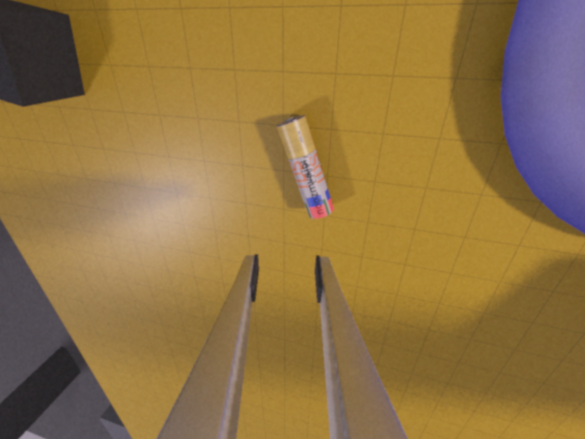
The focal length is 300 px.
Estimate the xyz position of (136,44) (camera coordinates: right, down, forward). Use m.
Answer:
(-0.102, -0.114, 0.192)

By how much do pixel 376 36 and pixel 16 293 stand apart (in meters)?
2.59

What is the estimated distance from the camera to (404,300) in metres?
0.24

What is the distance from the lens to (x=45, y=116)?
0.803 ft

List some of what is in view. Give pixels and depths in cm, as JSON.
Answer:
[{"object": "battery", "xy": [306, 166], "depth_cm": 18.3}]

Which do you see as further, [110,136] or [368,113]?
[110,136]

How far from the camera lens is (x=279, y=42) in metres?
0.17

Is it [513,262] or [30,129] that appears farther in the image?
[30,129]

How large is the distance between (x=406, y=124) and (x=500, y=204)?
7.6 cm

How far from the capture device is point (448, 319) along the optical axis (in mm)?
235

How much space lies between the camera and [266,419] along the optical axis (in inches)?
16.25

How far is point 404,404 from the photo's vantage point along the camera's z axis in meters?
0.31

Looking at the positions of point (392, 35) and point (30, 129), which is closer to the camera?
point (392, 35)

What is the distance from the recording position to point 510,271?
20.0 cm

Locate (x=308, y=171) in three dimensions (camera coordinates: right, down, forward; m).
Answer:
(0.010, -0.030, 0.185)

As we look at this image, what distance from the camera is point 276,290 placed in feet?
0.90

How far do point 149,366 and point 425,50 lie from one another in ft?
1.62

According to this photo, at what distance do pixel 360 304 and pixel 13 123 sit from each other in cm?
34.2
